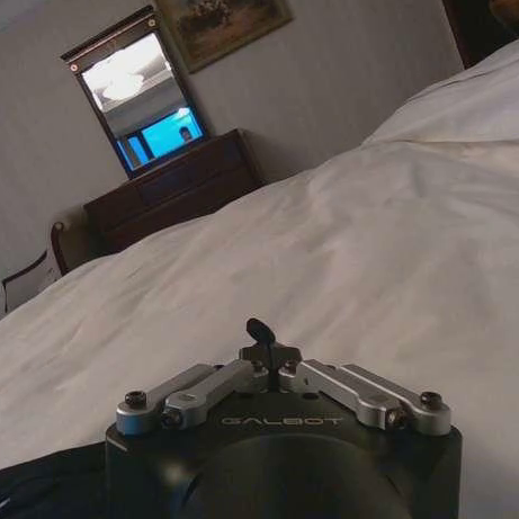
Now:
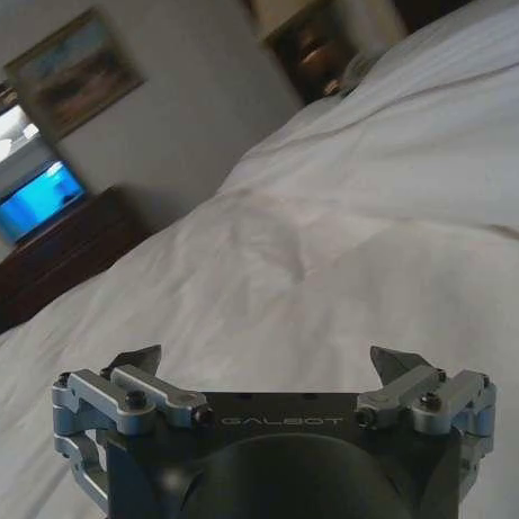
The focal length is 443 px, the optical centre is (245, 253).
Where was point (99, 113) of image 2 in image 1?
[237, 49]
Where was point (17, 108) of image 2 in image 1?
[154, 36]
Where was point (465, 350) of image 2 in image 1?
out of view
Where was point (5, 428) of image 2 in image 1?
[43, 386]
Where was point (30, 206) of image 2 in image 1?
[152, 138]
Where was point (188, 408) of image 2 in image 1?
moved
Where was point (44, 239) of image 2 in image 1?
[158, 173]
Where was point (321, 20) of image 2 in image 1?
out of view
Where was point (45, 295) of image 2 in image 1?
[149, 230]
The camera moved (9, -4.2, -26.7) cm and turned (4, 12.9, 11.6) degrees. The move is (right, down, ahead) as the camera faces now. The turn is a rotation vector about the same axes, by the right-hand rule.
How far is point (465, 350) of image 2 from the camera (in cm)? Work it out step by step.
Match in image 1: out of view, so can't triangulate
Estimated depth ≈ 28.1 cm
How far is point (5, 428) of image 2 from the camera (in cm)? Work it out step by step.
Match in image 1: (43, 386)
Lens distortion: small
Without the rotation = (43, 386) rotated by (-4, -12.9, -11.6) degrees = (-60, 498)
Disparity in y = 498 - 428 = 70 px
Pixels from centre = 498 - 253 = 245 px
Depth = (focal length · move down - pixels from centre · move ahead) / disparity = (443 · (-4.2) - 245 · (-26.7)) / 70 = (-1860.6 - (-6541.5)) / 70 = 4680.9 / 70 = 66.9 cm
